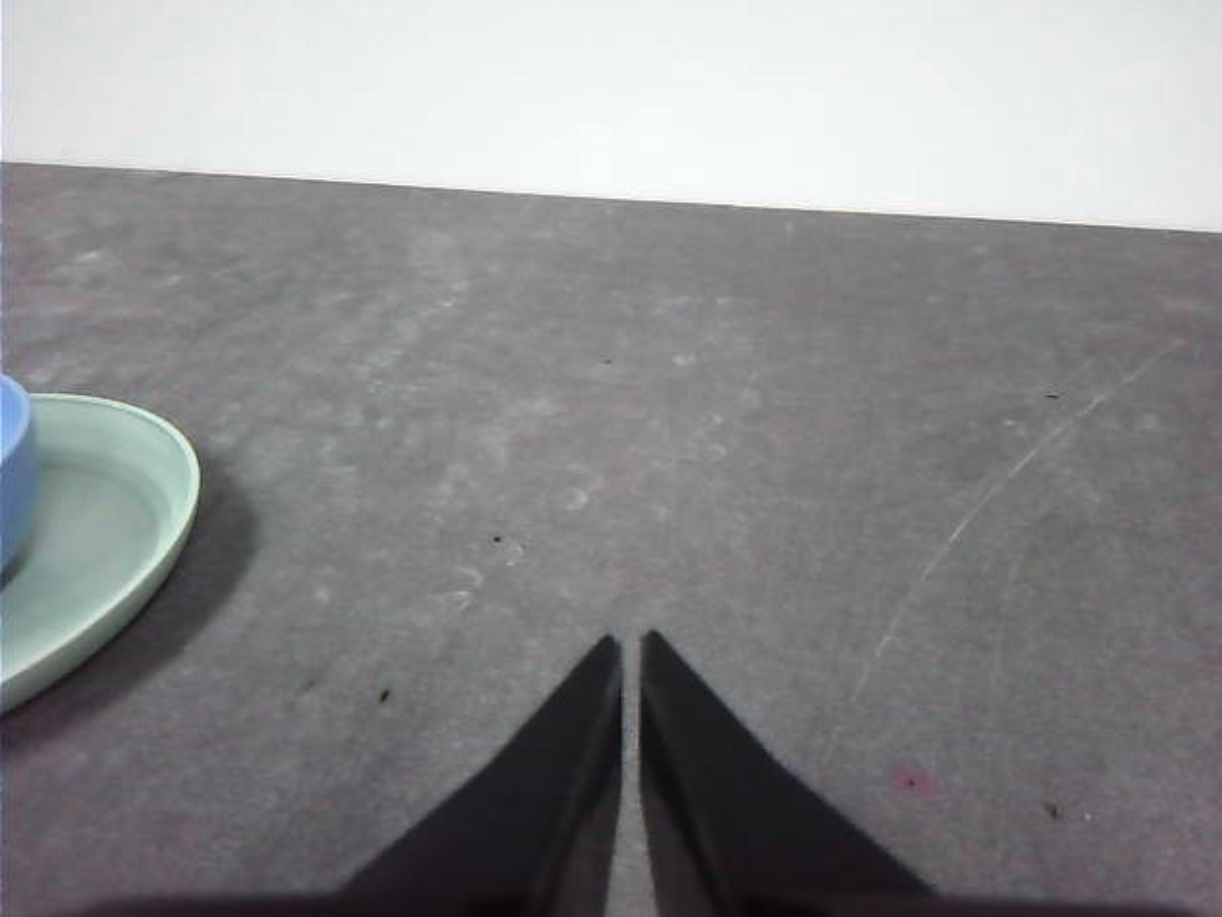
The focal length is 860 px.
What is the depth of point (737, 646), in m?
0.285
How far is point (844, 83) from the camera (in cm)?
62.3
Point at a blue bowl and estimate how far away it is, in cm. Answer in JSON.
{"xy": [20, 467], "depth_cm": 27.2}
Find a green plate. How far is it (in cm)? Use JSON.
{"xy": [117, 469], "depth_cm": 34.5}
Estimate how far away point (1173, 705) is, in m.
0.267
